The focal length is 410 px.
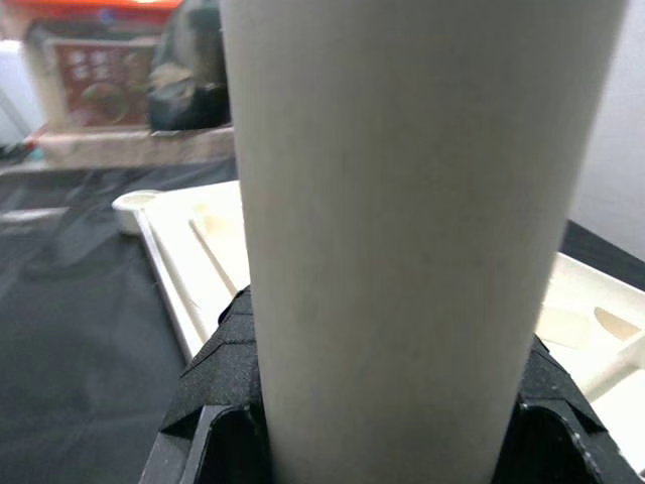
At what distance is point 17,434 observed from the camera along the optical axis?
9.90 inches

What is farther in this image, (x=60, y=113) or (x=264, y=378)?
(x=60, y=113)

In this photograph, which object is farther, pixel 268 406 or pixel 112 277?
pixel 112 277

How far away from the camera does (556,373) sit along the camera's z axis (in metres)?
0.07

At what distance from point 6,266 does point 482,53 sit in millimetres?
508

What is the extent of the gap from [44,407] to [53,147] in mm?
856

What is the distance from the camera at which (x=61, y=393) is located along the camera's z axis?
0.28 meters

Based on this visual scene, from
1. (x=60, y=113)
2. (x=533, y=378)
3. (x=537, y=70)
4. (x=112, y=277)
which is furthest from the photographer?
(x=60, y=113)

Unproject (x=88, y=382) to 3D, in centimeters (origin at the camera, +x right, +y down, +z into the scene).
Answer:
(-16.8, 10.3, 28.5)

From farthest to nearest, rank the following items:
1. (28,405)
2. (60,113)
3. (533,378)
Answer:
(60,113) → (28,405) → (533,378)

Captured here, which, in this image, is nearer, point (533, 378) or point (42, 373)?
point (533, 378)

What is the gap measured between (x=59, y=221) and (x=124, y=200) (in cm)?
8.6

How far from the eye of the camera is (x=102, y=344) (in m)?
0.32

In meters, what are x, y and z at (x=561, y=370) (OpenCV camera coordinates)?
(0.040, 0.023, 0.068)

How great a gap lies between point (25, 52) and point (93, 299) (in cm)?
80.7

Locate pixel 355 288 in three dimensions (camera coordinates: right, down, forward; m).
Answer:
(0.004, 0.007, 0.055)

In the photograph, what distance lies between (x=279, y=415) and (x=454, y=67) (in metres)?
0.05

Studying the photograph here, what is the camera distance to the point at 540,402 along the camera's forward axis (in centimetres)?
6.1

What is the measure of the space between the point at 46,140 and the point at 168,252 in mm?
754

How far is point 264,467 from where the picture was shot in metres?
0.06

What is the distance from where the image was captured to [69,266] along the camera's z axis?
415 mm

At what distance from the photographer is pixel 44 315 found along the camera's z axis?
0.35 m

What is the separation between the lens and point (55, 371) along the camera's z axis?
0.29 m
